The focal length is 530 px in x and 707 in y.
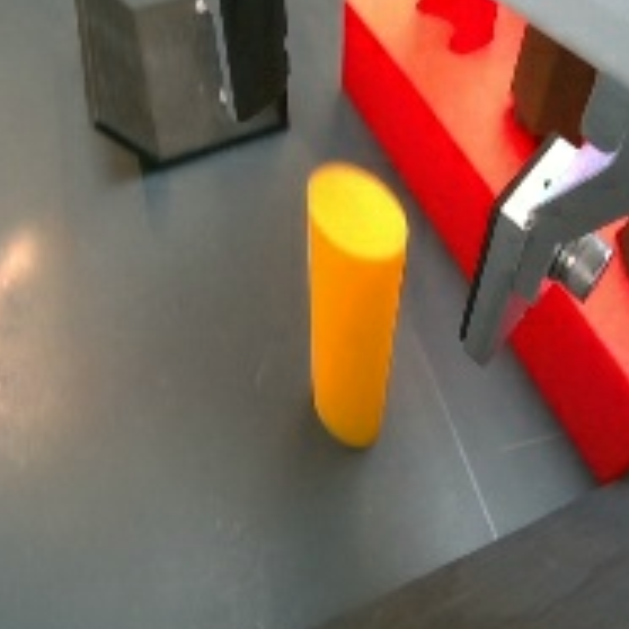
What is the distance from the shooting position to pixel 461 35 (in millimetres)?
262

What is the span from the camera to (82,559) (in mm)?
216

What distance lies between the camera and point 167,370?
25.1cm

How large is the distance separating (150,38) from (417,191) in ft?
0.64

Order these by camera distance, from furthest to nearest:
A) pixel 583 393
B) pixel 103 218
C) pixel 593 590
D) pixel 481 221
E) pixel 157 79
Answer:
pixel 157 79
pixel 103 218
pixel 481 221
pixel 583 393
pixel 593 590

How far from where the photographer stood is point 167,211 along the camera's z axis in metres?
0.29

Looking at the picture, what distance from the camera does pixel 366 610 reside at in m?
0.19

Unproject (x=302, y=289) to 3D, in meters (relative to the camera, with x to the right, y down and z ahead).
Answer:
(-0.006, -0.010, 0.268)

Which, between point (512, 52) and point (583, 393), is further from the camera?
point (512, 52)

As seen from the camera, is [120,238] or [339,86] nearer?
[120,238]

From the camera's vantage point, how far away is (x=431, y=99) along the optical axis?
253 mm

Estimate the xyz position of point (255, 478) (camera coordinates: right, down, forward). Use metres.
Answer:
(-0.025, 0.053, 0.228)

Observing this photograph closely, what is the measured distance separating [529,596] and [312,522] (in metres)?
0.09

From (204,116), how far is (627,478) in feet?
0.85

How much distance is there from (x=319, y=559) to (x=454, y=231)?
136 mm

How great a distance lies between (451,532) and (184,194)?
193mm

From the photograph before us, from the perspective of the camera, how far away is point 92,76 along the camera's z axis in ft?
0.94

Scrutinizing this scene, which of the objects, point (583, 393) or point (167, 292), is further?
point (167, 292)

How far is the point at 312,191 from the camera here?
162mm

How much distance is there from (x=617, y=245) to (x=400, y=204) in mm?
113

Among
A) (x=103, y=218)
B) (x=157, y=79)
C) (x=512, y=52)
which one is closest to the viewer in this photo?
(x=512, y=52)

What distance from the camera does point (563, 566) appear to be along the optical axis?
180mm

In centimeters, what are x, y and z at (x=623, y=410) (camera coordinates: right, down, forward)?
(11.7, 2.7, 19.5)
